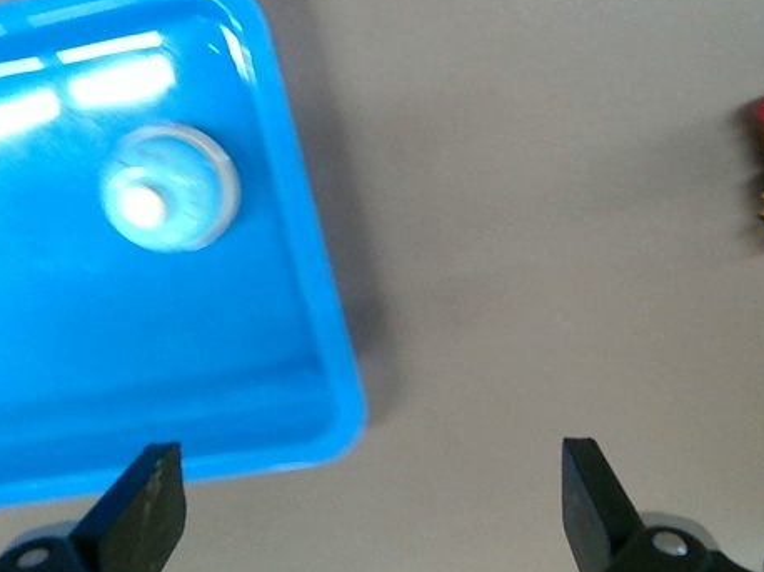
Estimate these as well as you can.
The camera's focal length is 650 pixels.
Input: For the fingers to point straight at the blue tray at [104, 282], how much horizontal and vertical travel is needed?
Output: left by 16.0 cm, up by 0.1 cm
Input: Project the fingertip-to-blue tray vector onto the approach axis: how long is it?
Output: 19.8 cm
